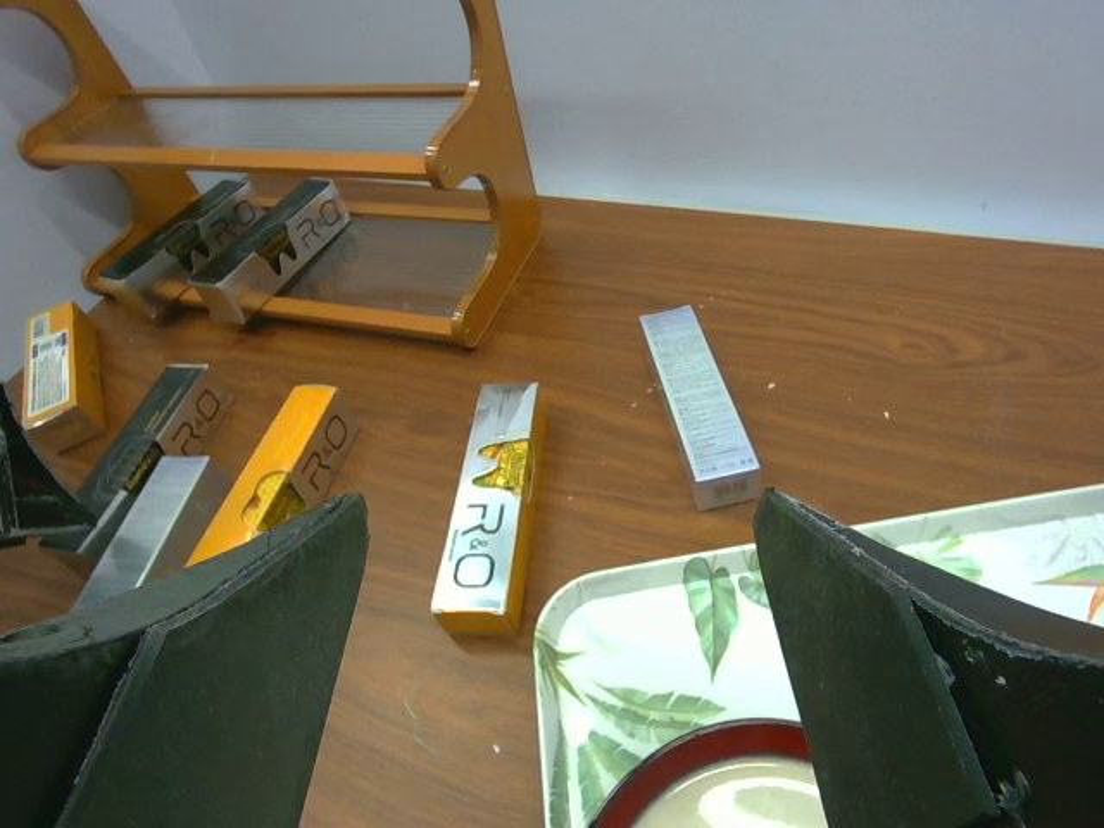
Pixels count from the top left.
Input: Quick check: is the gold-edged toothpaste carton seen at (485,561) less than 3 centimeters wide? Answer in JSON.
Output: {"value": false}
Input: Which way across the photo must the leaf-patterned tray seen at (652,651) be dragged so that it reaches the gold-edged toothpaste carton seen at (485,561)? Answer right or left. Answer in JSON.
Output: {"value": "left"}
